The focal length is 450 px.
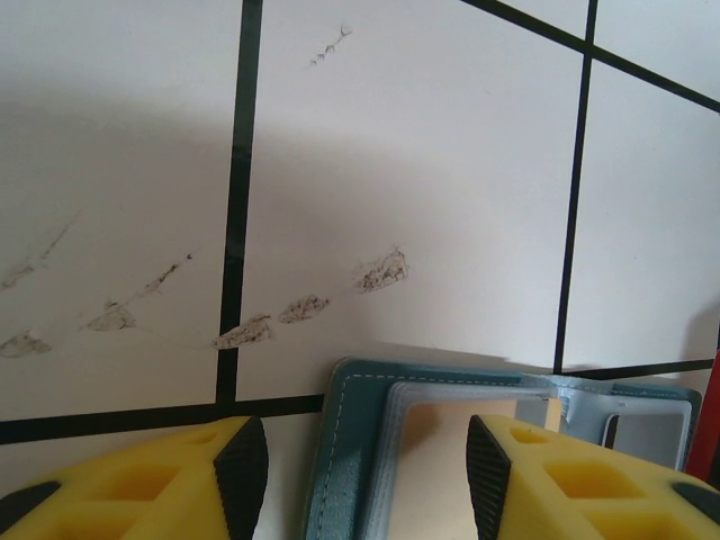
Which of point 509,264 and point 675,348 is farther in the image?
point 675,348

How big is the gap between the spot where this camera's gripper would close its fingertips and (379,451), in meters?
0.006

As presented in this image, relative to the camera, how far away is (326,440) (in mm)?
94

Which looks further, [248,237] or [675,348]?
[675,348]

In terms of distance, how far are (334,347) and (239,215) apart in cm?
3.6

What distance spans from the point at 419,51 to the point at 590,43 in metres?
0.064

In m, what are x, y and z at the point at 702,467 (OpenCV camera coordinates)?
(0.140, 0.079, 0.180)

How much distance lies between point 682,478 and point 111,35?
0.375ft

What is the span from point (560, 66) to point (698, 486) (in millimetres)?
111

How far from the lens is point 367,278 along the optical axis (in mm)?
103

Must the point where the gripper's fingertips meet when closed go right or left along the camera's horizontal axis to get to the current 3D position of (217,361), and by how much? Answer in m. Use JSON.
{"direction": "left", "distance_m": 0.029}

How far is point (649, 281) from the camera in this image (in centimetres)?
15.5

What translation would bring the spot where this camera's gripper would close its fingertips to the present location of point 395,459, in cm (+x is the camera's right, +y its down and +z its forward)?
(0.7, 0.7, 0.4)

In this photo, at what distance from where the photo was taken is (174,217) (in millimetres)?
82

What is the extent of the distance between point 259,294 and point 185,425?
0.096 feet

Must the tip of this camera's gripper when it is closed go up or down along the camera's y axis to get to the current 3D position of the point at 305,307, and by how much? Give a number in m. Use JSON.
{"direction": "up", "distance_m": 0.027}

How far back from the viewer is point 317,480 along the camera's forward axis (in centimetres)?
9.4

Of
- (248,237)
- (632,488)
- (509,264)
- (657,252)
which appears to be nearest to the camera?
(632,488)

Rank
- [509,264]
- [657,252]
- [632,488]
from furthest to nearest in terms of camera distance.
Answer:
[657,252], [509,264], [632,488]

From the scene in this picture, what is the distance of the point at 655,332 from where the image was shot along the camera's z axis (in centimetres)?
16.0

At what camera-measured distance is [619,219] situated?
0.475 feet

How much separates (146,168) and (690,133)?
18.1 cm

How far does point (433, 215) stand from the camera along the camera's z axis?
0.360 feet

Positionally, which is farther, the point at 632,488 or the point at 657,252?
the point at 657,252

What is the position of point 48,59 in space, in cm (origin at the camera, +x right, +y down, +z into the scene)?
(-5.0, -3.5, 7.2)

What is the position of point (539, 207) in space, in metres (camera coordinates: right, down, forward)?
(0.052, -0.019, 0.127)

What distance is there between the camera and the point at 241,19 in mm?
85
